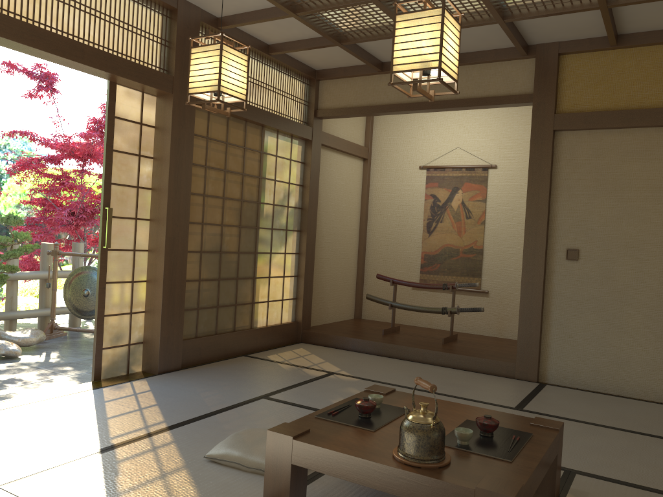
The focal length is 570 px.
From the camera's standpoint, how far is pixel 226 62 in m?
2.92

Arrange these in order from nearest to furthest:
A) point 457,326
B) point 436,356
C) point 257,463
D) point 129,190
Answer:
point 257,463 → point 129,190 → point 436,356 → point 457,326

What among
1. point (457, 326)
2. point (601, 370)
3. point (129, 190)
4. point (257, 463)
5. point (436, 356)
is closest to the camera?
point (257, 463)

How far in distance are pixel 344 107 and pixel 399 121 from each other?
4.48ft

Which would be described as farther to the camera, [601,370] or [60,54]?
[601,370]

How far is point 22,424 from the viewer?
325 cm

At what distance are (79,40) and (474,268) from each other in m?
4.75

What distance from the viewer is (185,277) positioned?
476 centimetres

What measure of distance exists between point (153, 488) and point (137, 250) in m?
2.40

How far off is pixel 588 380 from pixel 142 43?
4.55m

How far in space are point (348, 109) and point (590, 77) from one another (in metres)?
2.36

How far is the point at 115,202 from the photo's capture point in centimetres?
436

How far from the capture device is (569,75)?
16.5 ft

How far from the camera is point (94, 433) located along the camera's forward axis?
318 centimetres

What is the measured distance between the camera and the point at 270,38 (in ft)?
17.6

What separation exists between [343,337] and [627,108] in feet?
11.2

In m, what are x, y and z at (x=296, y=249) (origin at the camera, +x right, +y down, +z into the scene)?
(-0.38, 0.01, 6.32)

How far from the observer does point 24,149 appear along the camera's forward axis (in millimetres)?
9737

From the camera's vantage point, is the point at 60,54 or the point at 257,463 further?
the point at 60,54

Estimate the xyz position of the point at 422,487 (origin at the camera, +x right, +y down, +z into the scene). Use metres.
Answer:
(0.32, 0.84, 2.02)

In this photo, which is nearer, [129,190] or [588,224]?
[129,190]

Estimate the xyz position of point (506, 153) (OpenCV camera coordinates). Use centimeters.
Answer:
(202, -110, 664)

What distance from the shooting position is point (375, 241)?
7474 millimetres
